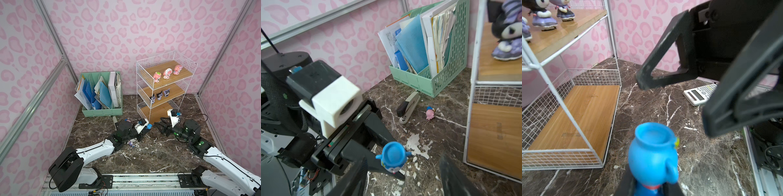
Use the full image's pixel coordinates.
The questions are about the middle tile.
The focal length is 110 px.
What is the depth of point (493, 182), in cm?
24.3
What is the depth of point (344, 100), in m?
0.087
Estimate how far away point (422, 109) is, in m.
0.455
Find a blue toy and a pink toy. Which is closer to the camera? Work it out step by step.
Blue toy: at (394, 157), depth ≈ 11.1 cm
Pink toy: at (429, 113), depth ≈ 39.8 cm
Comparison: 11.1 < 39.8
Closer to the camera: blue toy
